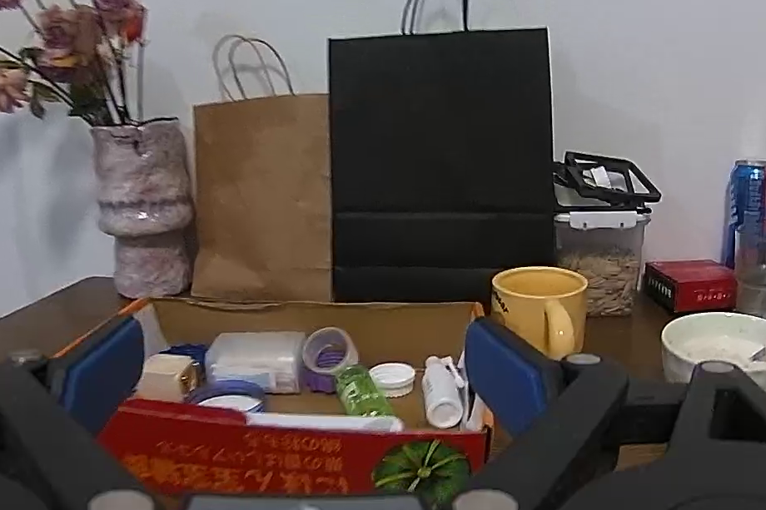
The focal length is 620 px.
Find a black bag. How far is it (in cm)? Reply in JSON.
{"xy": [439, 161], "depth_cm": 66.7}
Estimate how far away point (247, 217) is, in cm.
79.6
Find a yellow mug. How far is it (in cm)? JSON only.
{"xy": [541, 307], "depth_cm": 52.0}
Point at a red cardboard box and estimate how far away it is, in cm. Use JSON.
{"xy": [273, 453], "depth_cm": 35.3}
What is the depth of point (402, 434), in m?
0.33
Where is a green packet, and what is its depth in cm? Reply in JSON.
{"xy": [360, 390], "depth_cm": 47.2}
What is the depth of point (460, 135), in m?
0.66
